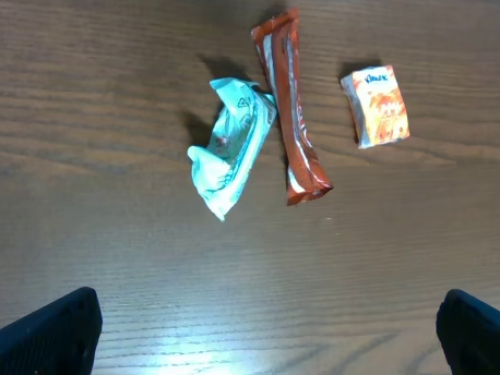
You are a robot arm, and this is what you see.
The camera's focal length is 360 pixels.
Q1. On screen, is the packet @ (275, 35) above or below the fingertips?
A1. above

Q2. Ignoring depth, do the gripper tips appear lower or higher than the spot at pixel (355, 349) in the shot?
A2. higher

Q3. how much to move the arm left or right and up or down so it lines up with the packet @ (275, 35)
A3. right 0.8 cm, then up 5.3 cm

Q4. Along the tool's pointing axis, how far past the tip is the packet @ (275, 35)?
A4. approx. 27.0 cm

